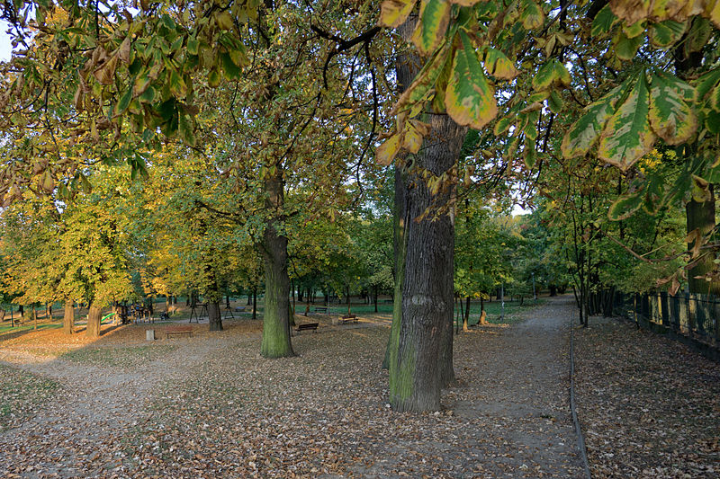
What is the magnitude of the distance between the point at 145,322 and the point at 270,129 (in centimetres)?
3063

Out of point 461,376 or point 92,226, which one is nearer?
point 461,376

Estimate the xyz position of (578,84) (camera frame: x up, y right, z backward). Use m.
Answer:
(2.57, 3.60, -6.82)

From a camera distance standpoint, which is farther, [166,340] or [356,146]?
[166,340]

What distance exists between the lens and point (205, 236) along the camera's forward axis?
14.2m

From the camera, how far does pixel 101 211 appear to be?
18.3m

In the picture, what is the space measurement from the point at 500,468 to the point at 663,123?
545 centimetres

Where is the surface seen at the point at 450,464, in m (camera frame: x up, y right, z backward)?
(-3.02, 1.21, -5.54)

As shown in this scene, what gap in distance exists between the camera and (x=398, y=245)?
11.0 m

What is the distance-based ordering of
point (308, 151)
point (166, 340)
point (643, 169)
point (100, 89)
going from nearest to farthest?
point (100, 89) → point (308, 151) → point (643, 169) → point (166, 340)

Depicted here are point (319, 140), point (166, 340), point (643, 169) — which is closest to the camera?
point (319, 140)

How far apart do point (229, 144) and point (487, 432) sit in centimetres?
746

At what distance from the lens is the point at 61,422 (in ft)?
26.2

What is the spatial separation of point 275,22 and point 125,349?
16797mm

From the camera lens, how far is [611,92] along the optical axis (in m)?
1.26

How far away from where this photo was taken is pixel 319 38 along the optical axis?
18.0 ft

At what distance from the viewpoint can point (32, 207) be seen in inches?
689

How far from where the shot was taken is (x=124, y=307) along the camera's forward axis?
99.7 ft

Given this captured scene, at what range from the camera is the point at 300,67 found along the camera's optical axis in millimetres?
5828

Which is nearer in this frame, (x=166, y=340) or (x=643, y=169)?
(x=643, y=169)

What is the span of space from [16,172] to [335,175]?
4157mm

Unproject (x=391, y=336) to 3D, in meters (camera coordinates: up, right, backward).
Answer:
(-2.22, 0.73, -9.44)

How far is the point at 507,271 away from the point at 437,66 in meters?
23.6
